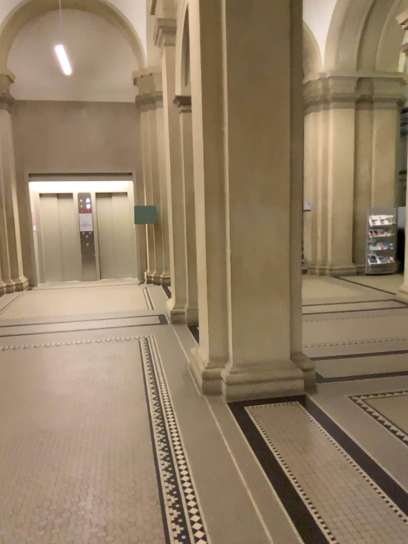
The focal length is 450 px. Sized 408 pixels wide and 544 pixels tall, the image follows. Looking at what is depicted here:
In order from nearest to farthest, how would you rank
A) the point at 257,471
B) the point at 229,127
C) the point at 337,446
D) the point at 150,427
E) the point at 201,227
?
the point at 257,471 < the point at 337,446 < the point at 150,427 < the point at 229,127 < the point at 201,227

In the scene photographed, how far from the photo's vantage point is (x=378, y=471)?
8.98 ft

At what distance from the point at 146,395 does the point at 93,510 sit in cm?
153

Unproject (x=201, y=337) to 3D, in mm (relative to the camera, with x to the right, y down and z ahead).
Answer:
(-12, 670, 4164)

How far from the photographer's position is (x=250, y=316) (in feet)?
12.8

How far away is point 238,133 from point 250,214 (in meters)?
0.68

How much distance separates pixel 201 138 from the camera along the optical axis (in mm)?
3928

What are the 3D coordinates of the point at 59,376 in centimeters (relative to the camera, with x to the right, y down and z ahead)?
(-144, 111, 449)

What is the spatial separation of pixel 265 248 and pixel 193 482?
1966 mm

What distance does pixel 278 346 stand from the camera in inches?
158

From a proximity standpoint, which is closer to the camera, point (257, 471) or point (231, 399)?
point (257, 471)

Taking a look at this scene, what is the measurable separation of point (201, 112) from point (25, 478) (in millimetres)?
3090

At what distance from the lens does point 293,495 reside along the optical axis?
2547mm

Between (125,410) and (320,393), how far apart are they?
1702 mm

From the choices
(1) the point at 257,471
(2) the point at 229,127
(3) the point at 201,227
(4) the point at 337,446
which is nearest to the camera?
(1) the point at 257,471

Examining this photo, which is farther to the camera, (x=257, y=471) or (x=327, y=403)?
(x=327, y=403)

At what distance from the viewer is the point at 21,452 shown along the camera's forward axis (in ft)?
10.1

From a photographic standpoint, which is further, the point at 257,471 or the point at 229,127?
the point at 229,127

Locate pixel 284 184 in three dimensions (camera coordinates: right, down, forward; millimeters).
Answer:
(700, -696, 3832)

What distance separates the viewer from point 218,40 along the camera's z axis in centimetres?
372

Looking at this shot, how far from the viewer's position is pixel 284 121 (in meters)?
3.75

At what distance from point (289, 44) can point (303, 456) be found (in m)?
3.18

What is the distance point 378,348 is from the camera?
15.9ft
